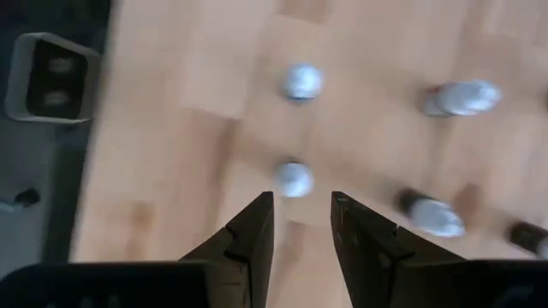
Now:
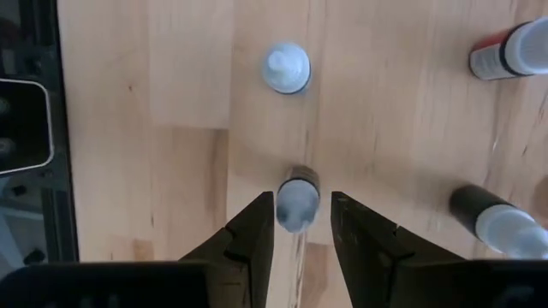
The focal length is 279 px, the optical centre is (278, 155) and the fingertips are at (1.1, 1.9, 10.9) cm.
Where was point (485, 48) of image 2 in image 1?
[431, 94]
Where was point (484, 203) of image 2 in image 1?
[423, 204]
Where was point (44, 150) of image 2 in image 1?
[77, 109]
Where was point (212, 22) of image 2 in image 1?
[243, 36]
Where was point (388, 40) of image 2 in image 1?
[370, 76]
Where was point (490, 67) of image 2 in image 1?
[432, 106]
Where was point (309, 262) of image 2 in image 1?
[288, 237]
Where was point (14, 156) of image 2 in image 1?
[67, 107]
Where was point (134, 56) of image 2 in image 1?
[177, 49]
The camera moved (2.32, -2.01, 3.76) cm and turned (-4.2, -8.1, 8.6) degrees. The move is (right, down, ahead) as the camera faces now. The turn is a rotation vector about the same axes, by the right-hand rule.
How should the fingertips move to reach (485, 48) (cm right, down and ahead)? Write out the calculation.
Same point in image 1: (431, 94)
Lens distortion: small
Without the rotation = (431, 94) rotated by (4.2, 8.1, -8.6) degrees = (477, 37)
Parallax in y = 37 - 48 = -11 px
Pixels from centre = 37 - 155 = -118 px
Depth = (focal length * move down - pixels from centre * move ahead) / parallax = (279 * (-2.01) - (-118) * 3.76) / (-11) = (-560.79 - (-443.68)) / (-11) = -117.11 / (-11) = 10.6 cm
Right of the camera = (x - centre x) * depth / focal length = (485 - 278) * 10.6 / 279 = 7.9 cm
Down from the camera = (y - centre y) * depth / focal length = (48 - 155) * 10.6 / 279 = -4.1 cm
From the fingertips = (right, down, depth) - fingertips = (7.9, -4.1, 10.6) - (1.1, 1.9, 10.9) = (6.8, -6.0, -0.3) cm
Between the fingers? no
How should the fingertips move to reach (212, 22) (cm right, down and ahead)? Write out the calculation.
Same point in image 1: (243, 36)
Lens distortion: small
Without the rotation = (243, 36) rotated by (4.2, 8.1, -8.6) degrees = (263, 17)
Parallax in x = 263 - 212 = 51 px
Pixels from centre = 263 - 278 = -15 px
Depth = (focal length * move right - pixels from centre * move ahead) / parallax = (279 * 2.32 - (-15) * 3.76) / 51 = (647.28 - (-56.4)) / 51 = 703.68 / 51 = 13.8 cm
Right of the camera = (x - centre x) * depth / focal length = (212 - 278) * 13.8 / 279 = -3.3 cm
Down from the camera = (y - centre y) * depth / focal length = (22 - 155) * 13.8 / 279 = -6.6 cm
From the fingertips = (right, down, depth) - fingertips = (-3.3, -6.6, 13.8) - (1.1, 1.9, 10.9) = (-4.4, -8.5, 2.9) cm
Between the fingers? no
